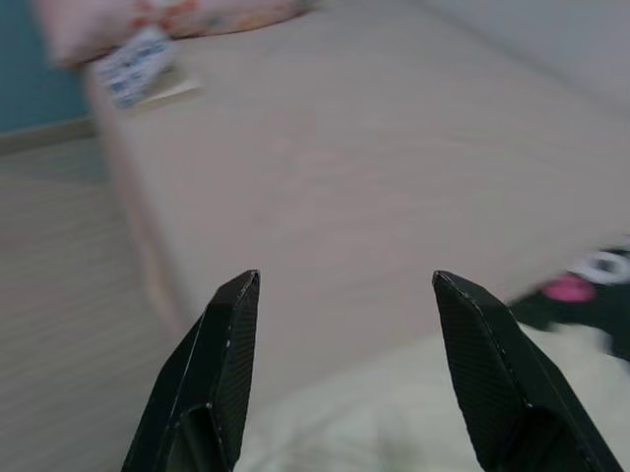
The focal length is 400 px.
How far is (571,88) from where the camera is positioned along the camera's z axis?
828mm

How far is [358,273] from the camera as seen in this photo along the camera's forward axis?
0.475m

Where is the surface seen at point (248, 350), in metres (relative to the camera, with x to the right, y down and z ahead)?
(-0.016, 0.027, 0.092)

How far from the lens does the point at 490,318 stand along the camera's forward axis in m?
0.084

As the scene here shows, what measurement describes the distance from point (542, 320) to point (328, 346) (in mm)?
210

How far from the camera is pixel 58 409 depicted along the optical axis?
813 mm

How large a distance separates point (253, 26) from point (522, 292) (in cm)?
84.1

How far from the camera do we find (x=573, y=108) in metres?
0.787

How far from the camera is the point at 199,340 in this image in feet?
0.260

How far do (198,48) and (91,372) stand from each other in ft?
2.405

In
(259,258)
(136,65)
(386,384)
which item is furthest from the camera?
(136,65)

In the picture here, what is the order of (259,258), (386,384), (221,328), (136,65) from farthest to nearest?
(136,65) → (259,258) → (386,384) → (221,328)

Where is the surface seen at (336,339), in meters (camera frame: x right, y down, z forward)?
(0.021, 0.111, 0.413)

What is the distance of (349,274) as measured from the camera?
0.473 metres

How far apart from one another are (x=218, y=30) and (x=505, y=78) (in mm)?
646

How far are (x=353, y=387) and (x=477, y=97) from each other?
649mm

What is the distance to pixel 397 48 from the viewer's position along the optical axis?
0.899 metres

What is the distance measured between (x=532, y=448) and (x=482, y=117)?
0.784m

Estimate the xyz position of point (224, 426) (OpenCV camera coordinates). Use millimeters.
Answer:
(-17, 36, 73)

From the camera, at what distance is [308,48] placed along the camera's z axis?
87.4 centimetres

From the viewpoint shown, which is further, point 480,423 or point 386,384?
point 386,384

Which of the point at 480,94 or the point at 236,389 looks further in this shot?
the point at 480,94

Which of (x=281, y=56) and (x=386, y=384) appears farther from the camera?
(x=281, y=56)
